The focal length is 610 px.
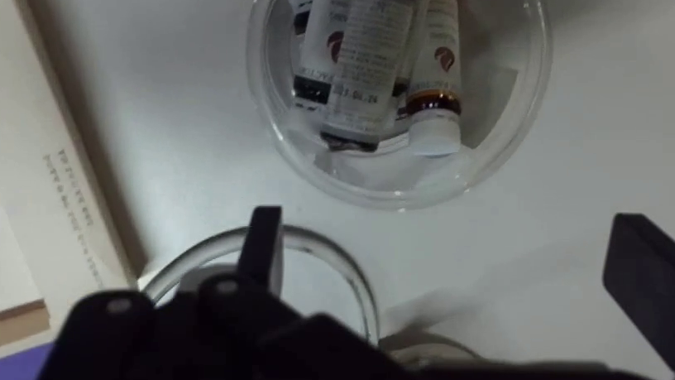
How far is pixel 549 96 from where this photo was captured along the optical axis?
31.7 centimetres

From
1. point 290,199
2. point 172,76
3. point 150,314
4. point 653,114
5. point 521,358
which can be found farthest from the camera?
point 521,358

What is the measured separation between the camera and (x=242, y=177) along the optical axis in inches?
11.66

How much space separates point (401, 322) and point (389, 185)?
96mm

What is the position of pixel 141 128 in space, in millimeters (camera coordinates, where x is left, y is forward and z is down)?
(92, 282, -29)

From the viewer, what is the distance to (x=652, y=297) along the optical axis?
0.460ft

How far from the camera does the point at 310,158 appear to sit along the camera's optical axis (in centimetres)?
26.9

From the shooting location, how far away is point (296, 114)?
25.5 cm

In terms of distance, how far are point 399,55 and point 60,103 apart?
0.141m

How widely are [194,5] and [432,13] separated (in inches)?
4.23

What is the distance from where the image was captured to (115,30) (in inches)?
10.61

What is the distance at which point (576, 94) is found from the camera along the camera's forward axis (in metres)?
0.320

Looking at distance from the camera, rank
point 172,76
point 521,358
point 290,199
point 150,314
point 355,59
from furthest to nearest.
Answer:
1. point 521,358
2. point 290,199
3. point 172,76
4. point 355,59
5. point 150,314

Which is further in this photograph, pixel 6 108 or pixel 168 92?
pixel 168 92

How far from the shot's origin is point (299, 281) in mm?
314

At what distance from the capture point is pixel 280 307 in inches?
4.34

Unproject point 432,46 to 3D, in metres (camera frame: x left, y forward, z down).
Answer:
(-0.041, 0.259, -0.062)

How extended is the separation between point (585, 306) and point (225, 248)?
0.686 feet

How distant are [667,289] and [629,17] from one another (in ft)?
0.746

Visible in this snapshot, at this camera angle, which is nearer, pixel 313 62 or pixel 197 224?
pixel 313 62

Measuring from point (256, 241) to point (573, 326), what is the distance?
0.913 feet

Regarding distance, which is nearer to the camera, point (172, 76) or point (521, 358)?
point (172, 76)

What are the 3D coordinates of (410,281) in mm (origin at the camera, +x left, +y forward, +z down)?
(-39, 328, 49)
